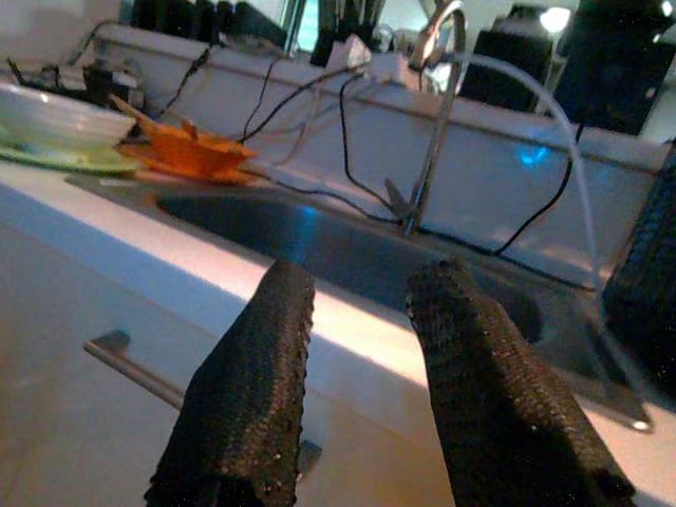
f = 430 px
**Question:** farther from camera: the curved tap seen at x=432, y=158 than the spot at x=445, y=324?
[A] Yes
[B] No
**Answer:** A

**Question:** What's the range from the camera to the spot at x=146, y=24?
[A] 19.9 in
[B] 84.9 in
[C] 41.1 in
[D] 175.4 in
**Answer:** C

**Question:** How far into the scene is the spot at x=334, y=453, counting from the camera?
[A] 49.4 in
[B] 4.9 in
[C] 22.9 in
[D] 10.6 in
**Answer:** D

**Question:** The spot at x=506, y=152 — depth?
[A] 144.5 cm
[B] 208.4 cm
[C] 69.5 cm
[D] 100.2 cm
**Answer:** C

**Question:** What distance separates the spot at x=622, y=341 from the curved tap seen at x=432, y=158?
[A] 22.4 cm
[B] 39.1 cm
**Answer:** B

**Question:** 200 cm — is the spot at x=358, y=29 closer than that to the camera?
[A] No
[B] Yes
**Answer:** B

